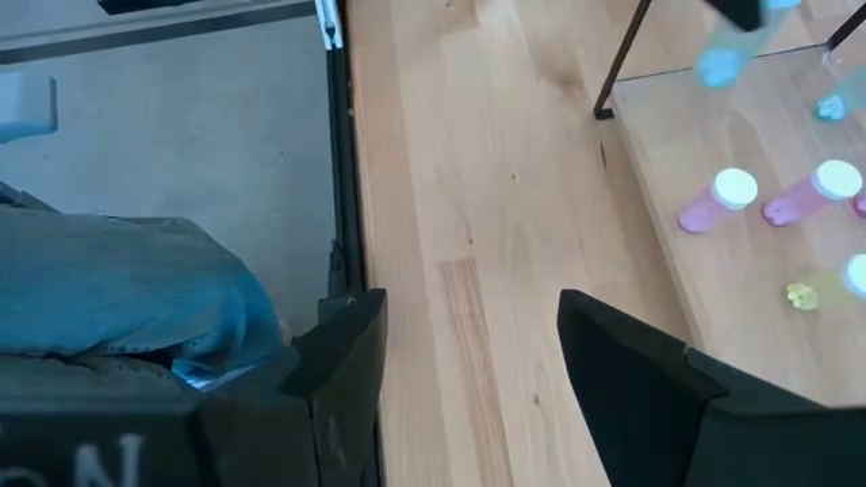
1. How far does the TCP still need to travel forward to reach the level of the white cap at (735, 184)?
19.2 cm or so.
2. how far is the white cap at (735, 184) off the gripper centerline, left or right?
Just about 18.9 cm right.
